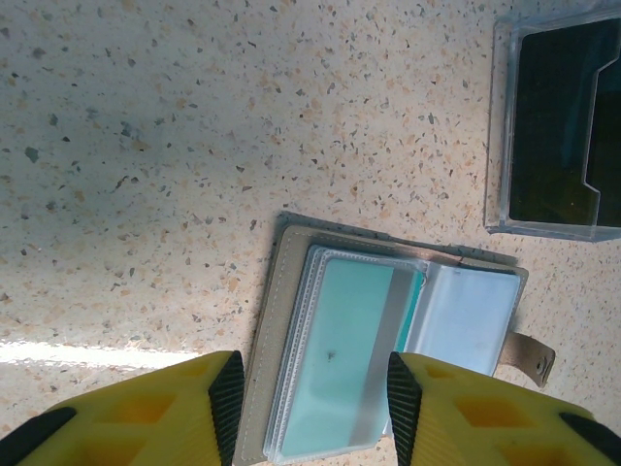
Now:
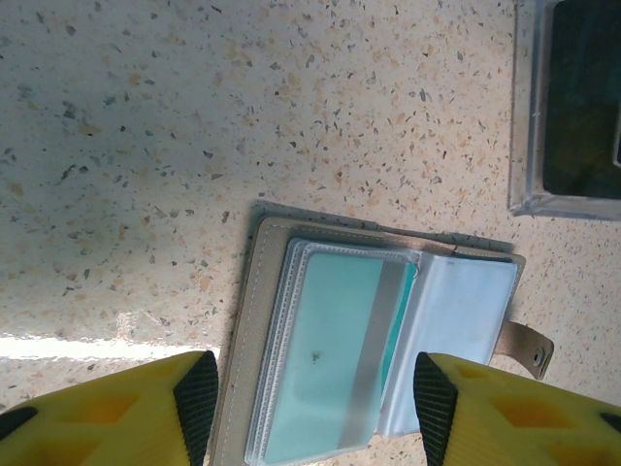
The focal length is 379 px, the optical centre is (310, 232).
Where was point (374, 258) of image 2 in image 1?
[385, 266]
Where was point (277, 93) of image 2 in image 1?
[301, 116]
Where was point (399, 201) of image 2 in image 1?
[409, 214]
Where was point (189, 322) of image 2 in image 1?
[218, 320]
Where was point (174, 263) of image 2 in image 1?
[206, 265]
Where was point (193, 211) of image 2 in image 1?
[225, 218]
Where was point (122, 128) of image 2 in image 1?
[169, 145]
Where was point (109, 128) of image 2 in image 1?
[157, 145]
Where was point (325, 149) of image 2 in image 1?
[342, 165]
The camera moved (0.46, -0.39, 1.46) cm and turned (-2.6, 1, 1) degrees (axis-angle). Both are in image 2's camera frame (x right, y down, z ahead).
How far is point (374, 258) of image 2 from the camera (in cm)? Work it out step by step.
Same point in image 1: (385, 266)
Lens distortion: small
Corrected for the turn = (385, 266) rotated by (2.6, -1, -1) degrees = (378, 247)
Parallax in y = 247 − 258 = -11 px
Pixels from centre = 247 − 232 = 15 px
Depth = (focal length × move down − pixels from centre × move ahead) ÷ parallax = (379 × (-0.39) − 15 × 1.46) ÷ (-11) = (-147.81 − 21.9) ÷ (-11) = -169.71 ÷ (-11) = 15.4 cm
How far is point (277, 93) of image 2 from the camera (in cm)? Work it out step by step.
Same point in image 1: (301, 116)
Lens distortion: small
Corrected for the turn = (301, 116) rotated by (2.6, -1, -1) degrees = (292, 97)
Parallax in x = 292 − 277 = 15 px
Pixels from centre = 292 − 310 = -18 px
Depth = (focal length × move right − pixels from centre × move ahead) ÷ parallax = (379 × 0.46 − (-18) × 1.46) ÷ 15 = (174.34 − (-26.28)) ÷ 15 = 200.62 ÷ 15 = 13.4 cm
